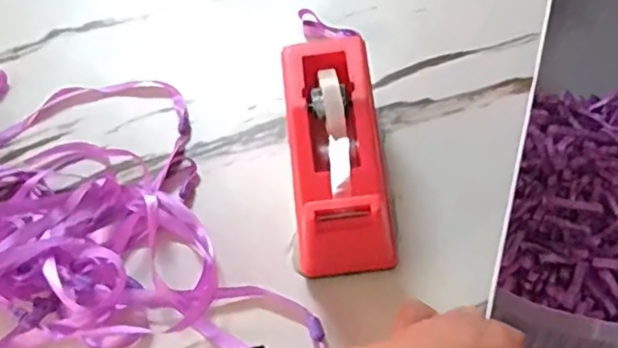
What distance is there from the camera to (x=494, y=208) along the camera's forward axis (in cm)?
41.4

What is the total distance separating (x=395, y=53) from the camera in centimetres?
50.2

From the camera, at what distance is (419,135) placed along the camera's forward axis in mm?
456

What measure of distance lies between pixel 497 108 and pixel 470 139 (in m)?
0.037

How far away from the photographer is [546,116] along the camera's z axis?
33.85 inches

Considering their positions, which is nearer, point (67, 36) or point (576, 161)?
point (67, 36)

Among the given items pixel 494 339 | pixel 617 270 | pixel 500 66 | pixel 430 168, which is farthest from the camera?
pixel 617 270

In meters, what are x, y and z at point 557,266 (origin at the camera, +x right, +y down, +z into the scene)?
(0.288, 0.108, 0.709)

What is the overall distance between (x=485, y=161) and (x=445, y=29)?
139mm

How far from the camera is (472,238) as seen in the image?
404mm

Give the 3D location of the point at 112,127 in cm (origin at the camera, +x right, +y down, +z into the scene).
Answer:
(-15.7, -3.7, 49.0)

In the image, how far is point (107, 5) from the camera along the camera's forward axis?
0.620 meters

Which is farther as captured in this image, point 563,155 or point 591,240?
point 563,155

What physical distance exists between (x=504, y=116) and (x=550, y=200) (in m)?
0.357

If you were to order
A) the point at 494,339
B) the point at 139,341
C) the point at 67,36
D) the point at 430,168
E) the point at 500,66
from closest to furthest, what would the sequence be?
the point at 494,339, the point at 139,341, the point at 430,168, the point at 500,66, the point at 67,36

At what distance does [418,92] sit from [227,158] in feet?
0.513

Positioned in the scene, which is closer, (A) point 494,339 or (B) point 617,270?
(A) point 494,339

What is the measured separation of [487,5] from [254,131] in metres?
0.236

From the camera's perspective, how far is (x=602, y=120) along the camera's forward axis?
0.839 m

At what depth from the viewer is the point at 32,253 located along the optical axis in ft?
1.334

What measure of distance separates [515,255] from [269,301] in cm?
43.9

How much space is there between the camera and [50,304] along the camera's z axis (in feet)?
1.325

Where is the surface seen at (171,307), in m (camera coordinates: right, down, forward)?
(-0.089, 0.086, 0.393)
